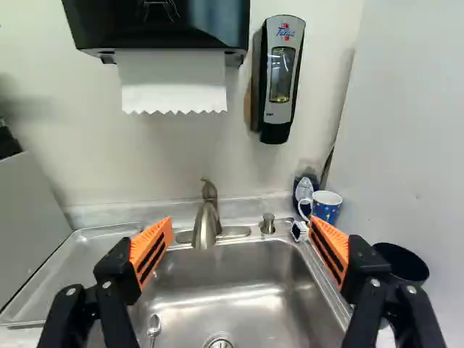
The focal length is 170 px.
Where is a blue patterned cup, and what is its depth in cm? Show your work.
Position in the image: (327, 207)
Endpoints: (313, 201), (339, 210)
Size in pixels = sqrt((339 - 313)^2 + (210 - 201)^2) = 28 px
Real size: about 8.2 cm
Depth = focal length * real size / size in pixels = 170 * 8.2 / 28 = 49.8 cm
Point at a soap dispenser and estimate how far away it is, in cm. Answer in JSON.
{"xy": [280, 79], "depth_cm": 44.1}
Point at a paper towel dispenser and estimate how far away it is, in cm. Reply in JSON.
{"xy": [164, 26], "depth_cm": 26.9}
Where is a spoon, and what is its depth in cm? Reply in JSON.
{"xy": [153, 325], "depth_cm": 52.1}
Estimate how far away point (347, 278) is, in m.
0.115
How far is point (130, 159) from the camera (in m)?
0.568
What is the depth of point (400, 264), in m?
0.336
